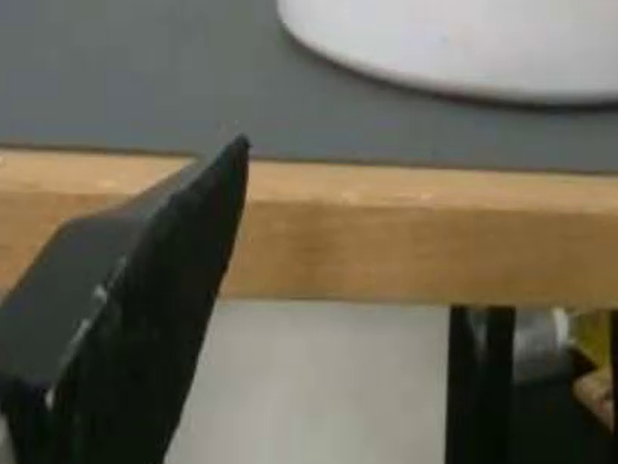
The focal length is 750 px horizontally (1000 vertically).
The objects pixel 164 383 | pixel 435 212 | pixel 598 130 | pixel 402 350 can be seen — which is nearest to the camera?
pixel 164 383

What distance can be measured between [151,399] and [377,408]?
0.954 metres

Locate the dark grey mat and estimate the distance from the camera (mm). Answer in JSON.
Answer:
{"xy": [46, 45], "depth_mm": 303}

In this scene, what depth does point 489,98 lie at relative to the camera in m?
0.240

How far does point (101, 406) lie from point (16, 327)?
0.038 ft

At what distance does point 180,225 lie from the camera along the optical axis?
0.372ft

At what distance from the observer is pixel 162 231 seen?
4.27 inches

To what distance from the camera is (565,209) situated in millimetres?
184

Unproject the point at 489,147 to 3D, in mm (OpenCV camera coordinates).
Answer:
(53, -19, 216)

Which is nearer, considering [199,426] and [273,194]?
[273,194]

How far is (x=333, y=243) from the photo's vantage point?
0.640 feet

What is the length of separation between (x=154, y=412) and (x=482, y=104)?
0.164 meters

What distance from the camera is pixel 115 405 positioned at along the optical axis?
3.86 inches

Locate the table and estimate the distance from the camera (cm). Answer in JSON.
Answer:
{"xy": [473, 234], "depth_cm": 18.8}

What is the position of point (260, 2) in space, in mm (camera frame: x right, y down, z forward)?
(-21, -80, 354)

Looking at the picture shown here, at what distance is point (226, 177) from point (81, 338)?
0.148 ft

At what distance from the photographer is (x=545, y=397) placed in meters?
1.324

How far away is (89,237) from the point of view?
0.347 feet
